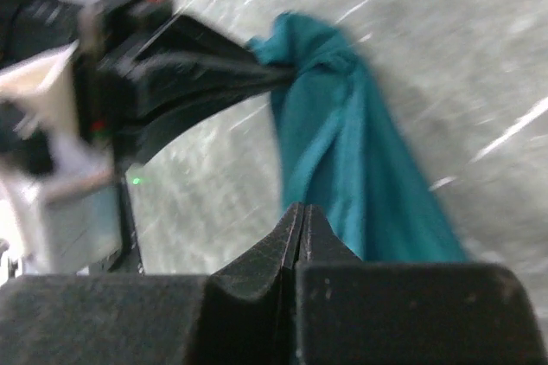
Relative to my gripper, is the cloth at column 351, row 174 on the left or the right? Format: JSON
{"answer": "right"}
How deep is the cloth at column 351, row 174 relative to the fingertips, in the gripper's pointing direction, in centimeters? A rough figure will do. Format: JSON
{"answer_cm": 5}
